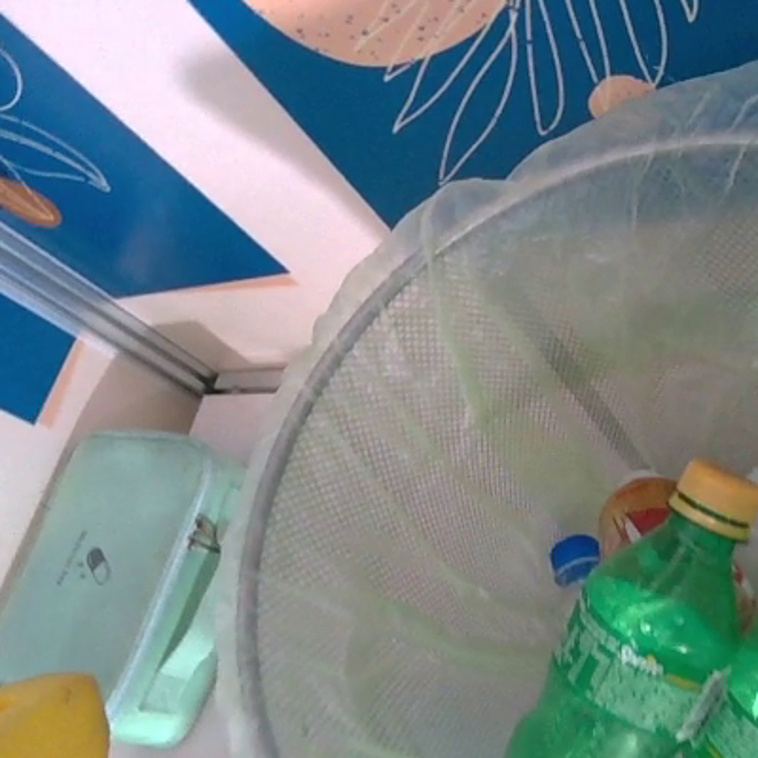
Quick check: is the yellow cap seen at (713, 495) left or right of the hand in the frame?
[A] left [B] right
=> [B] right
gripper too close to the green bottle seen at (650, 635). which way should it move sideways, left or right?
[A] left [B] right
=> [A] left
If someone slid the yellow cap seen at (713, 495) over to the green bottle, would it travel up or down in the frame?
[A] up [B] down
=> [B] down
